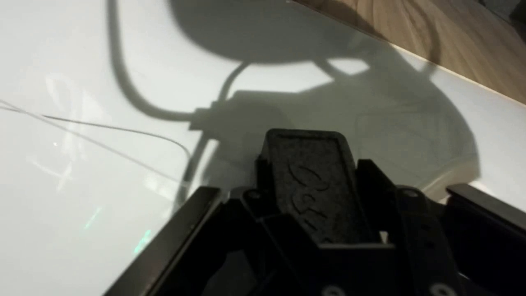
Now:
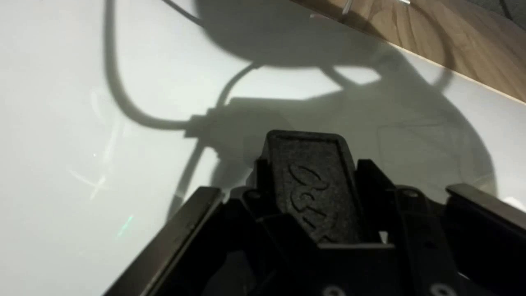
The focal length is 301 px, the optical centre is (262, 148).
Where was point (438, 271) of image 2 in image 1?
on the gripper
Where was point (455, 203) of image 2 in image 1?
on the gripper
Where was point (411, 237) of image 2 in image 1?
on the gripper
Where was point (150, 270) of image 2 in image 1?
on the gripper
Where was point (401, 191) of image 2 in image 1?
on the gripper
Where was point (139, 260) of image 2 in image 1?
on the gripper
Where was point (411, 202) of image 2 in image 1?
on the gripper
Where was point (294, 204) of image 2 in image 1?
moved
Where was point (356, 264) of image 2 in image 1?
on the gripper
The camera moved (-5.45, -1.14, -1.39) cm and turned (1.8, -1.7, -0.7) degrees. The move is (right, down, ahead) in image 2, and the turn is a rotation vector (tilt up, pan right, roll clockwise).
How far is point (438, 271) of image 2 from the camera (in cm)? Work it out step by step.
In image 1: it moves with the camera, so can't triangulate
Depth by eye: about 7.7 cm
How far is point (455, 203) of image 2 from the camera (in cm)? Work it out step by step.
In image 1: it moves with the camera, so can't triangulate
Depth by eye: about 11.8 cm
